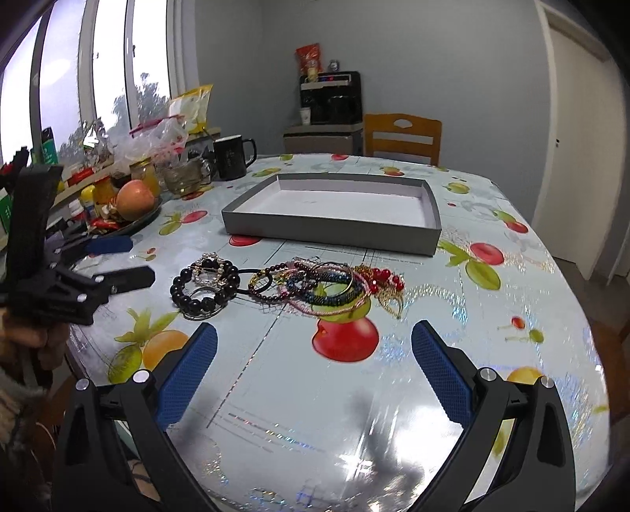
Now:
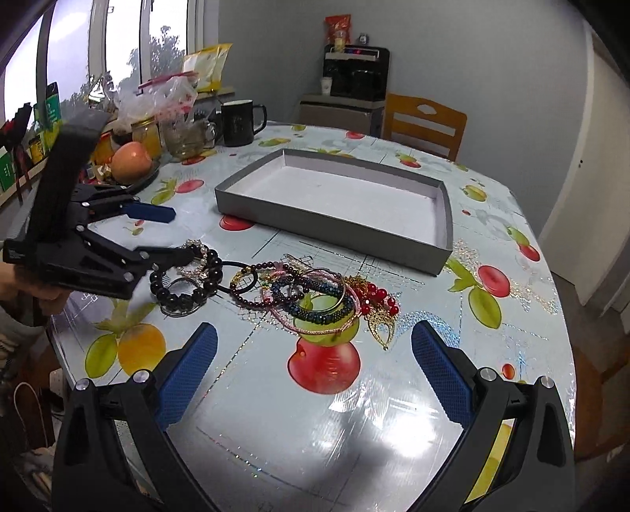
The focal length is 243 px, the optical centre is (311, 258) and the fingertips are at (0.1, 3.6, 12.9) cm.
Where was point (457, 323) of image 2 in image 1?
[459, 290]
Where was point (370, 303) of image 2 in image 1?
[377, 284]
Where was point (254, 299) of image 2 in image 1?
[272, 295]
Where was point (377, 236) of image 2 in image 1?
[373, 230]
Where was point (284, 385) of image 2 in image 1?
[310, 360]
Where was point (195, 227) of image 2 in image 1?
[206, 248]
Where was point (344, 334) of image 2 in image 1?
[358, 311]
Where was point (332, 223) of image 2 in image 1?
[333, 224]
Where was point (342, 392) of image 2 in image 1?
[366, 358]
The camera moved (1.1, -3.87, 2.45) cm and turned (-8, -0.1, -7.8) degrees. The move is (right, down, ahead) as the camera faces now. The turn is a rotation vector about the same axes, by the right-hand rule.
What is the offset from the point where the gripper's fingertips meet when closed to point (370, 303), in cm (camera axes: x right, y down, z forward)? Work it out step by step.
Same point in image 1: (377, 284)
Lens distortion: small
Corrected for the turn = (377, 284) rotated by (8, 0.1, 7.8) degrees = (375, 259)
Parallax in y = 259 - 303 = -44 px
Pixels from centre = 259 - 258 = 1 px
Depth = (focal length * move down - pixels from centre * move ahead) / parallax = (243 * (-3.87) - 1 * 2.45) / (-44) = (-940.41 - 2.45) / (-44) = -942.86 / (-44) = 21.4 cm
Right of the camera ~ 5.3 cm
Down from the camera ~ 4.1 cm
From the fingertips = (right, down, depth) - fingertips = (5.3, 4.1, 21.4) - (0.1, 3.6, 12.9) = (5.2, 0.5, 8.5) cm
If I closed now, would that point be between the fingertips? no
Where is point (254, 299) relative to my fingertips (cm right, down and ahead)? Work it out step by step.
Same point in image 1: (272, 295)
Lens distortion: small
Corrected for the turn = (272, 295) rotated by (8, 0.1, 7.8) degrees = (270, 255)
Parallax in y = 255 - 299 = -44 px
Pixels from centre = 255 - 258 = -3 px
Depth = (focal length * move down - pixels from centre * move ahead) / parallax = (243 * (-3.87) - (-3) * 2.45) / (-44) = (-940.41 - (-7.35)) / (-44) = -933.06 / (-44) = 21.2 cm
Right of the camera ~ -5.1 cm
Down from the camera ~ 3.7 cm
From the fingertips = (right, down, depth) - fingertips = (-5.1, 3.7, 21.2) - (0.1, 3.6, 12.9) = (-5.2, 0.1, 8.3) cm
If I closed now, would that point be between the fingertips? no
